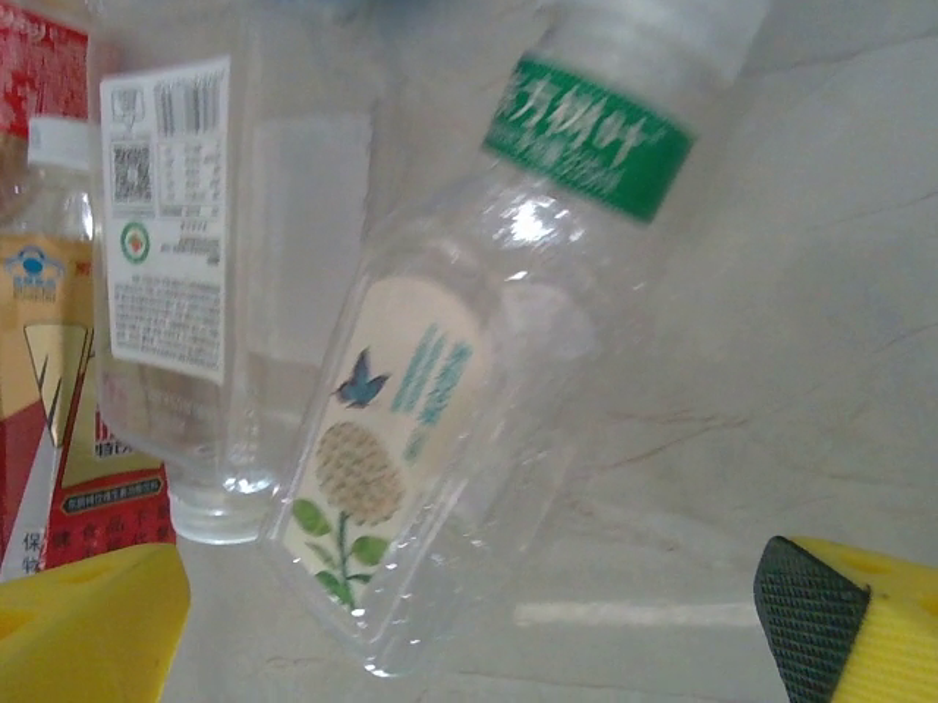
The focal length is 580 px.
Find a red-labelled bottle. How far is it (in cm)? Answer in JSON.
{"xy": [37, 366], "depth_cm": 20.3}
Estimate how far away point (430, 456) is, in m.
0.121
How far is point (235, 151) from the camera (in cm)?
15.0
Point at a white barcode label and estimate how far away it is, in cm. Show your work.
Position in the image: (169, 279)
Endpoints: (165, 69), (165, 368)
Span in the image = 368 − 69 = 299 px
Real span ≈ 8.6 cm
Distance = focal length × real span / span in the image = 580 × 8.6 / 299 = 16.7 cm
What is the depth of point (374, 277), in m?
0.124
